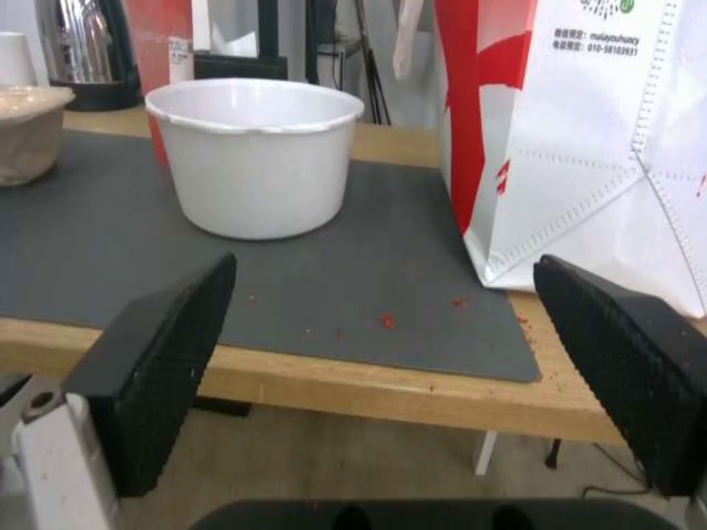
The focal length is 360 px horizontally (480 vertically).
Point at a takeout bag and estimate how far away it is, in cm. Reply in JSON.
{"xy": [590, 140], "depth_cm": 27.2}
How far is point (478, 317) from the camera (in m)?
0.296
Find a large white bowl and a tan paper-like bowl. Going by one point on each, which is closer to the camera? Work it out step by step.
Large white bowl: at (254, 155), depth ≈ 31.7 cm
Tan paper-like bowl: at (25, 133), depth ≈ 39.6 cm
Depths: 31.7 < 39.6
Closer: large white bowl
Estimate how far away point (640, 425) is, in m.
0.081
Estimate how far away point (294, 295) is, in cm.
30.1
